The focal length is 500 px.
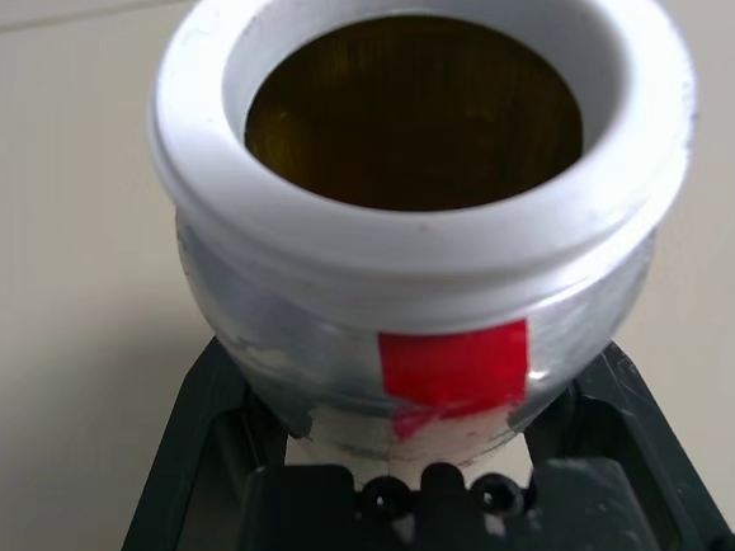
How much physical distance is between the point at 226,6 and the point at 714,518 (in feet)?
0.29

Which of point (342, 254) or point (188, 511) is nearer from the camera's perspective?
point (342, 254)

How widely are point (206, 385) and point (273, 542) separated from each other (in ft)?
0.12

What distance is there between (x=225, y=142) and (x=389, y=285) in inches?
0.93

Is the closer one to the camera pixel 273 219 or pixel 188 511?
pixel 273 219

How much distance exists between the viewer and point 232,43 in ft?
0.20

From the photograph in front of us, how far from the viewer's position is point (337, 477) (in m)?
0.06

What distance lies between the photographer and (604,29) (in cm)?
6.1

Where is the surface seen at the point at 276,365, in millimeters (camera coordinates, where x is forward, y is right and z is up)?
(60, -11, -11)

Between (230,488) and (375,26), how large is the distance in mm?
77

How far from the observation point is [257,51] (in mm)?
66

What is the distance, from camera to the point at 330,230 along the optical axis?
1.89 inches

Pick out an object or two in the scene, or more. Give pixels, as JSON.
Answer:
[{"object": "uncapped bottle", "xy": [427, 175]}]

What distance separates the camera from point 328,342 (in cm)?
5.5

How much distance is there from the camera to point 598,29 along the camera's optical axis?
61 millimetres

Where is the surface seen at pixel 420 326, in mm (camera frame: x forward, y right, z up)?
(51, 5, -5)

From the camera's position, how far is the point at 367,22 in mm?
73
